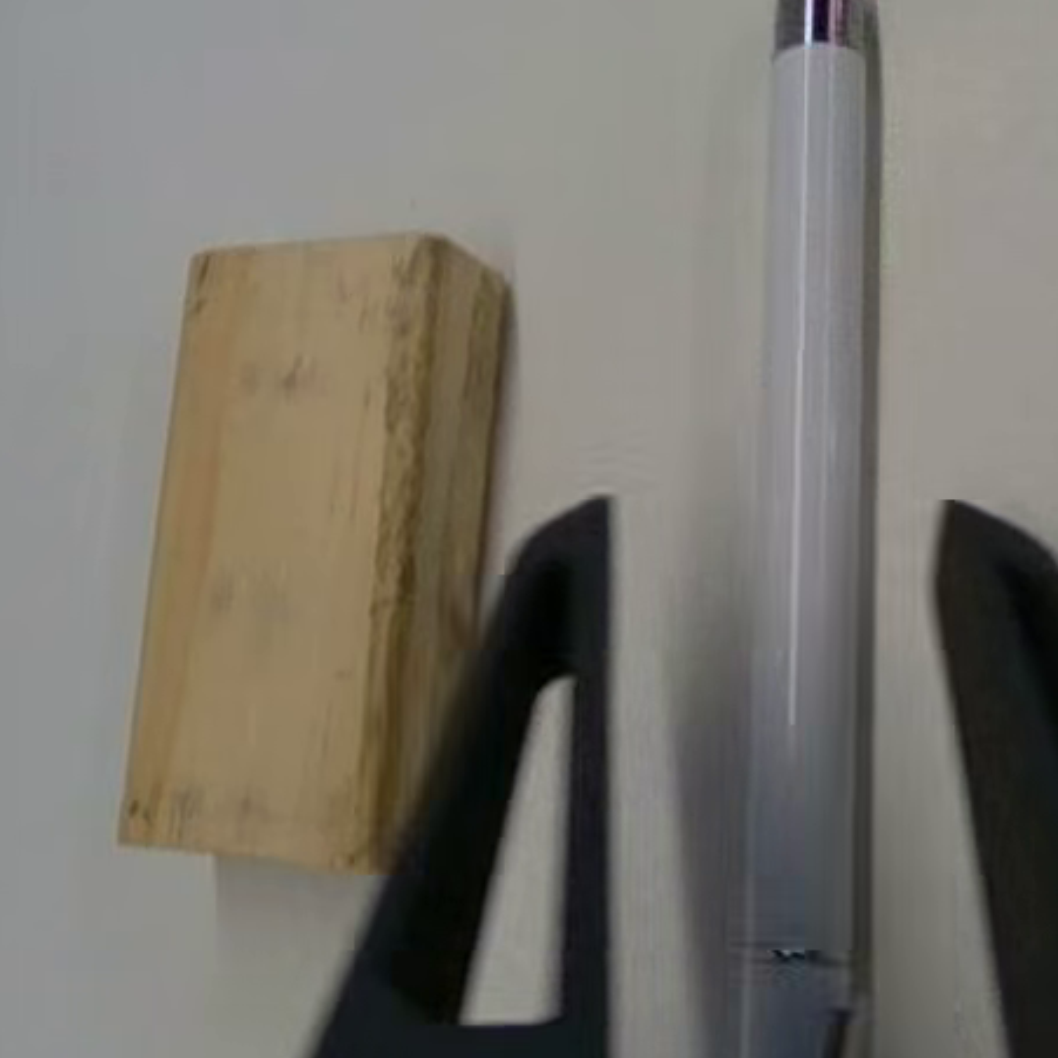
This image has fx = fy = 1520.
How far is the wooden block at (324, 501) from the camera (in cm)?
14.0
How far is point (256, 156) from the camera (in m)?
0.171
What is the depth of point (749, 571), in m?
0.141
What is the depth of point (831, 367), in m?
0.135
